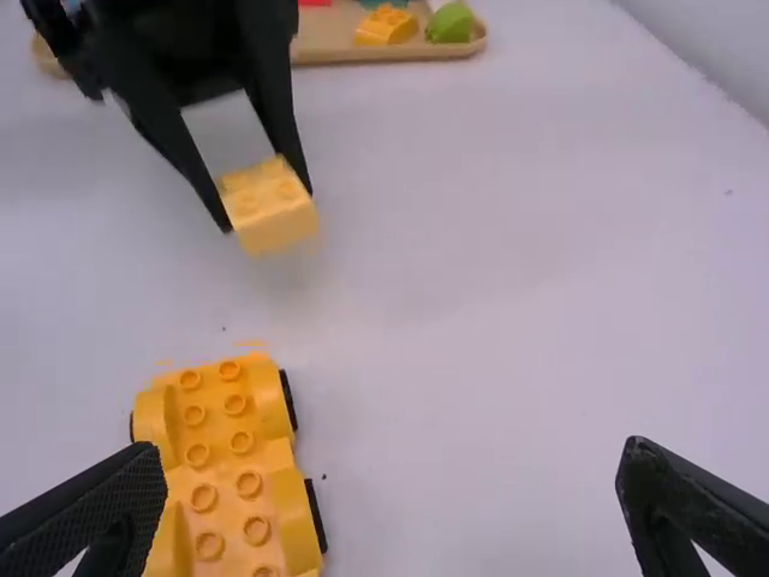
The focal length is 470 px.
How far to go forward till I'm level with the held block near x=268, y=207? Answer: 0.111 meters
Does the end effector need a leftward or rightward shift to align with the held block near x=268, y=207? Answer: left
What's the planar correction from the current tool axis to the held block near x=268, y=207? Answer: left 0.047 meters, then up 0.023 meters
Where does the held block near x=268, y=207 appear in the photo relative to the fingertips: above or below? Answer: above
